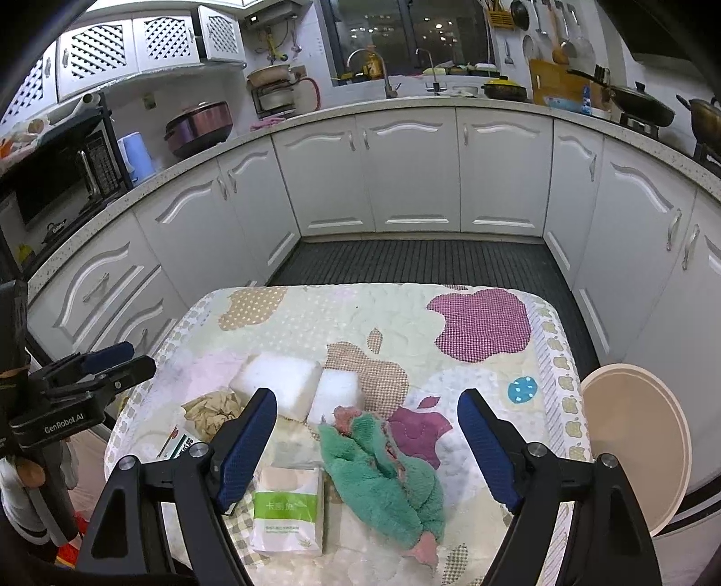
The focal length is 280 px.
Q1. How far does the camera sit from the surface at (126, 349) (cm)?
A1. Roughly 19.7 cm

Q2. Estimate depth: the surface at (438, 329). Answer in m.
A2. Roughly 0.311 m

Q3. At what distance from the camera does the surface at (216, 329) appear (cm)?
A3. Roughly 38.4 cm

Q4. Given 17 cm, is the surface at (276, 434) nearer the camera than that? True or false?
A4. False

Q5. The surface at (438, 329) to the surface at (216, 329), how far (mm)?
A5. Roughly 319 mm

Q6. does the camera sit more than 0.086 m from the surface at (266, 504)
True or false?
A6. True

